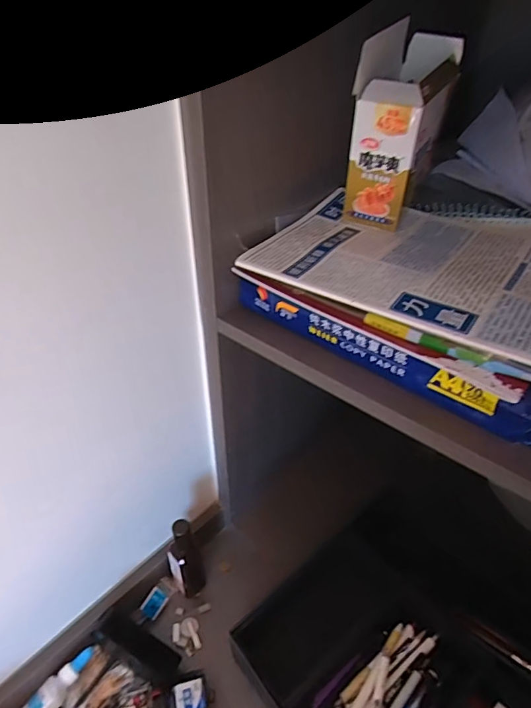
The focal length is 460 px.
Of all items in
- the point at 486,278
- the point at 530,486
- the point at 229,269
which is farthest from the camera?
the point at 229,269

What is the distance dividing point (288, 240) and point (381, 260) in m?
0.101

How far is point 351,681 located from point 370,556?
148mm

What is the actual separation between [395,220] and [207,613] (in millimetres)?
555

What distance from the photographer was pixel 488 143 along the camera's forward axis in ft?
1.946

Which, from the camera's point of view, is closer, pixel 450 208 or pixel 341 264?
pixel 341 264

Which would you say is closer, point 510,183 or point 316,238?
point 316,238

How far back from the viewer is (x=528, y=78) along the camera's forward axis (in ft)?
2.015

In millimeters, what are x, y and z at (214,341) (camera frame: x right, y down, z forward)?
(-56, -14, 514)

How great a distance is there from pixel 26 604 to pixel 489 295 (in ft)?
2.122

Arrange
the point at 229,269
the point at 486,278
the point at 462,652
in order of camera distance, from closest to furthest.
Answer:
the point at 486,278 < the point at 229,269 < the point at 462,652

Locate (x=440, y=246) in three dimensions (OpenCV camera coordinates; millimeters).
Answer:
(177, -109, 469)

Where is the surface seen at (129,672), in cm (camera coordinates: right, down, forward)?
(-16.4, 38.1, 55.6)

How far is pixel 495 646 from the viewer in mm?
503

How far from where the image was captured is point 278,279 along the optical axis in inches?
17.10

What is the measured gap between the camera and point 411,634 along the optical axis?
55.2cm

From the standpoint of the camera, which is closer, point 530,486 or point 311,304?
point 530,486

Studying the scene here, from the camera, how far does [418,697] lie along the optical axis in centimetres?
49.2

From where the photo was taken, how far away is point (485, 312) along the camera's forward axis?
36.6 cm

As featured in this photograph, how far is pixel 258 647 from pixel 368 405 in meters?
0.343

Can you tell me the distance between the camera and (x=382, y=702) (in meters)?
0.487

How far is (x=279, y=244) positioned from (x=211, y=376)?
0.181 meters

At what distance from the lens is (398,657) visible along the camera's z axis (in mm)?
526
